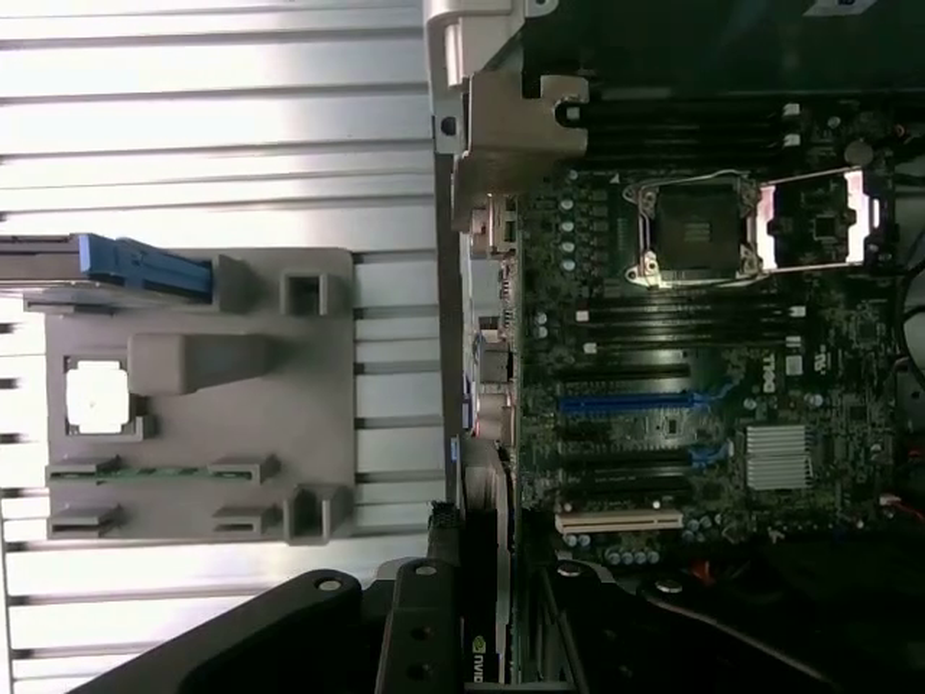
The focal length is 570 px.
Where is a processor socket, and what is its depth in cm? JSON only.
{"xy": [695, 233], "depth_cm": 39.2}
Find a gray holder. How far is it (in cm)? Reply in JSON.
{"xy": [201, 304], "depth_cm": 36.6}
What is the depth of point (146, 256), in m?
0.288
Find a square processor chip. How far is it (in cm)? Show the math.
Location: (100, 399)
Opposite edges: (98, 360), (98, 433)
Size in the image = 433 - 360 = 73 px
Physical size ≈ 5.0 cm
Distance from the camera = focal length * physical size / size in the image = 570 * 5.0 / 73 = 39.0 cm
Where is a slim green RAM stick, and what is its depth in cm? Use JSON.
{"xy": [158, 473], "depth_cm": 38.9}
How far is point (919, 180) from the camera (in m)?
0.407
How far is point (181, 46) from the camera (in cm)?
40.3
